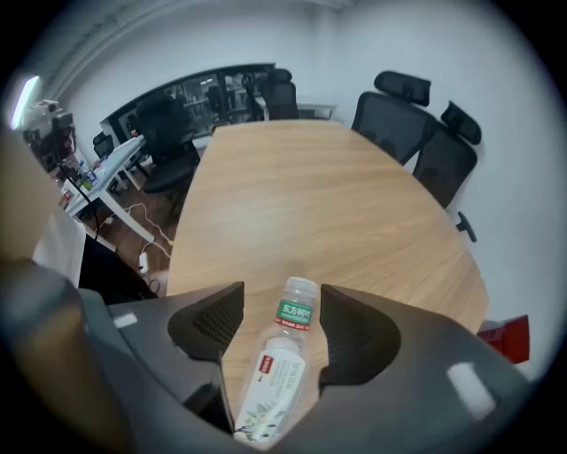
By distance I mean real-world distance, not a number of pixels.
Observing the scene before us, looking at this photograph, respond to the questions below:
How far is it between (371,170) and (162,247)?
1.75 meters

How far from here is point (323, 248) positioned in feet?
0.89

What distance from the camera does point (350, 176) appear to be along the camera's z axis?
411 mm

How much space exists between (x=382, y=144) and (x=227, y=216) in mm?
884

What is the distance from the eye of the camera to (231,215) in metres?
0.31

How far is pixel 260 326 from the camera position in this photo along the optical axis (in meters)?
0.19

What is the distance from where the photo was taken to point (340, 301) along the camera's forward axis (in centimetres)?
6.7

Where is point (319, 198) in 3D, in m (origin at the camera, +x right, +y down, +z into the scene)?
(0.095, -0.073, 0.350)

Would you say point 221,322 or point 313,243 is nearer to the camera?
point 221,322

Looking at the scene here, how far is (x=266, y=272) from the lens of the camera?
0.795 feet

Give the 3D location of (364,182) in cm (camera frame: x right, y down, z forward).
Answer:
(27.1, -14.6, 40.1)

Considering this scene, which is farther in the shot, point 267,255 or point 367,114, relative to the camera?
point 367,114

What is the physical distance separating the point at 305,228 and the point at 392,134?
2.567 ft

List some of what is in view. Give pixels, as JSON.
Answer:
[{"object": "clear plastic bottle", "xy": [278, 363]}]

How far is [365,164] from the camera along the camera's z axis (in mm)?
468

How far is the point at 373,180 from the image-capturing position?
0.41 meters

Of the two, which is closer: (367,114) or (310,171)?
(310,171)

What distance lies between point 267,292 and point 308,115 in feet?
6.29
